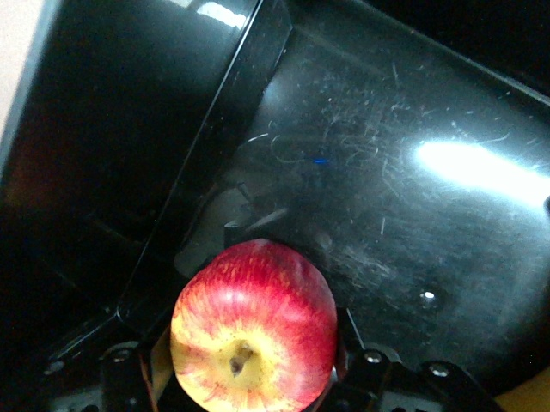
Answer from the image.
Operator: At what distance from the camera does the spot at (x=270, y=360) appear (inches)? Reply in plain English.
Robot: The camera is 5.0 inches from the spot at (x=270, y=360).
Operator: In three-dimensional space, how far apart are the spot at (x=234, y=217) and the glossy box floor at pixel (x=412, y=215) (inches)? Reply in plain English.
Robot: I get 3.7 inches.
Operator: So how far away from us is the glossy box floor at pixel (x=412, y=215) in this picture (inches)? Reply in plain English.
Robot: It's roughly 6.7 inches from the lens.
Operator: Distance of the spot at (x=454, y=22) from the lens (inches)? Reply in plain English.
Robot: Estimated at 5.3 inches.
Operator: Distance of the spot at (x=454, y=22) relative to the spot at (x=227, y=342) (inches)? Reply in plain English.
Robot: Just about 6.2 inches.
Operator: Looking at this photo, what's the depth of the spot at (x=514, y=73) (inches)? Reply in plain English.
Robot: Its depth is about 5.8 inches.
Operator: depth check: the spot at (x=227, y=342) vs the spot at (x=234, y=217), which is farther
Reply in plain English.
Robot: The spot at (x=234, y=217) lies farther out.
